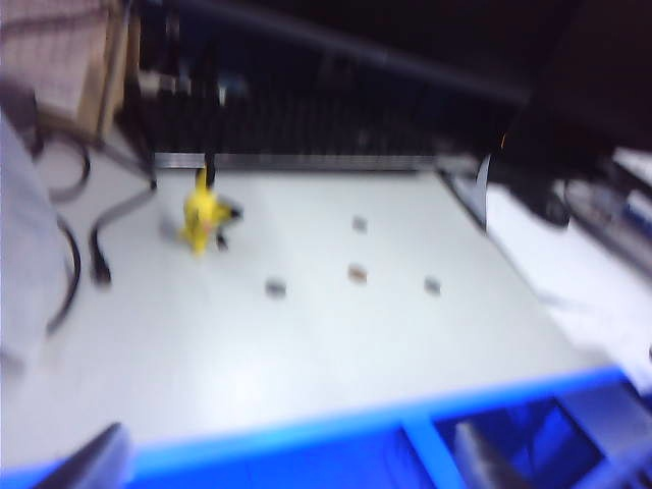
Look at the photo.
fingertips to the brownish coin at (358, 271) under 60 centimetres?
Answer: yep
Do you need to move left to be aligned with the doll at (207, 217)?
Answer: yep
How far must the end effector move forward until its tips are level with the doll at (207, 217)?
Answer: 27.6 centimetres
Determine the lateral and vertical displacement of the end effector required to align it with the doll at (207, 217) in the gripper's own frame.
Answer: 9.7 centimetres left; 8.4 centimetres down
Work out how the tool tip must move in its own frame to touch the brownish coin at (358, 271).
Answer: 2.9 centimetres right; 16.6 centimetres down; 32.5 centimetres forward
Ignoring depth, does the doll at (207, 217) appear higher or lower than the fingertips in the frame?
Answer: higher
